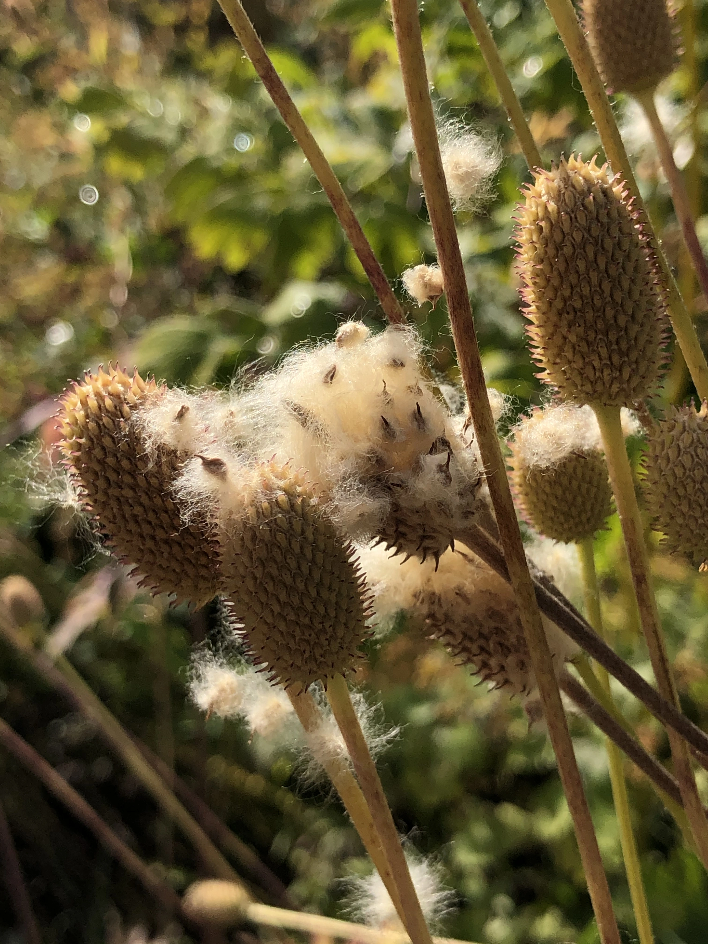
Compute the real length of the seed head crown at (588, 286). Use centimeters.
2.2
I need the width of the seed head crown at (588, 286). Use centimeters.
1.1
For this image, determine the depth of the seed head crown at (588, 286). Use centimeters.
9.7
